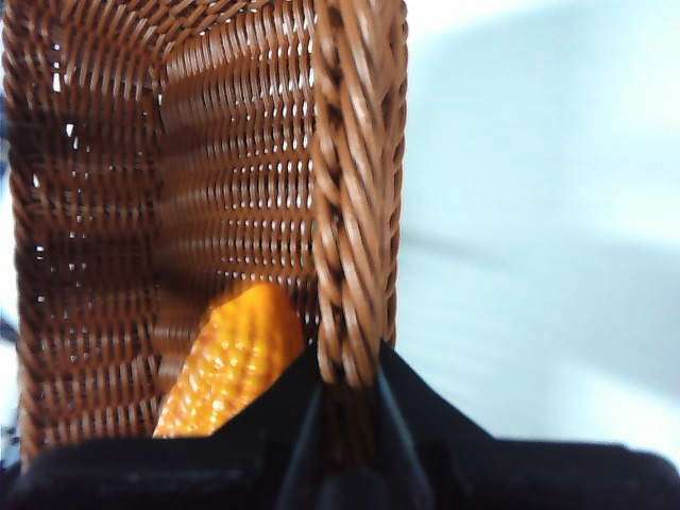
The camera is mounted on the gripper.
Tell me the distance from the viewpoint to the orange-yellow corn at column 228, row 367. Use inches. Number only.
6.5

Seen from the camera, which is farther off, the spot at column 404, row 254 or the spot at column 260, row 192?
spot at column 404, row 254

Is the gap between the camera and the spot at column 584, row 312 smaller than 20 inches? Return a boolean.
True

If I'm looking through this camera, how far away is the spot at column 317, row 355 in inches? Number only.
4.5

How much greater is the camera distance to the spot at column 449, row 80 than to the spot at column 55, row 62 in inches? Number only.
4.3

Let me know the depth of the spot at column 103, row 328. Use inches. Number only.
9.2

